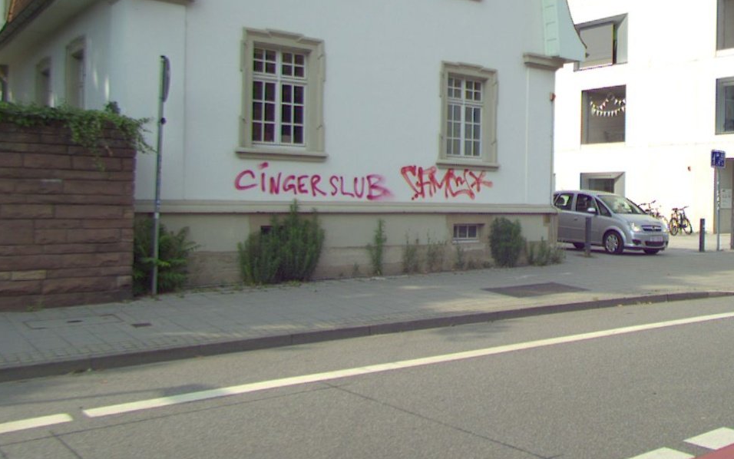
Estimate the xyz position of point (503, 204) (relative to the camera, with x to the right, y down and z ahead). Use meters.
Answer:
(2.77, -0.48, 15.23)

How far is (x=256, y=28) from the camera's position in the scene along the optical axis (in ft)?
40.8

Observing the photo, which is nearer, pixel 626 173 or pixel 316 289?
pixel 316 289

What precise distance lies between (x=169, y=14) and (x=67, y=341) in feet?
17.6

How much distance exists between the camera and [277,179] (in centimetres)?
1281

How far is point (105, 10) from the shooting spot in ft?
41.1

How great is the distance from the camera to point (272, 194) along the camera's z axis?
12.8m

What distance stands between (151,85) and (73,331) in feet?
13.8

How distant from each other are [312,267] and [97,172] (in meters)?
3.59

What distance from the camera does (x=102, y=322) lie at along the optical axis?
372 inches

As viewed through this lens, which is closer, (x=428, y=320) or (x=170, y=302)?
(x=428, y=320)

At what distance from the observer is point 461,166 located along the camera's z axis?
48.1 feet

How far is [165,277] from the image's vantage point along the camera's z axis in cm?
1136

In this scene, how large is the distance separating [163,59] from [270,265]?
3.29 meters

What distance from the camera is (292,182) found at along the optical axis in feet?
42.5

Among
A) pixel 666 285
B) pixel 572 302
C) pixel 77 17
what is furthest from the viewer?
pixel 77 17

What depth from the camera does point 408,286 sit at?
1214cm

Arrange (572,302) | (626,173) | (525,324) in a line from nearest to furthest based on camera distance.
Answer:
(525,324) → (572,302) → (626,173)

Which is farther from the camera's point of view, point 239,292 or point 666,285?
point 666,285

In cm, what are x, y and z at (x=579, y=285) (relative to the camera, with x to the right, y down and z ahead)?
(354, 92, 1239)

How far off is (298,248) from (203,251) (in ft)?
4.66

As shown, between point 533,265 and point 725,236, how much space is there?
1369cm

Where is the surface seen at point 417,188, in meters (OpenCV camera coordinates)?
(0.95, -0.74, 14.25)
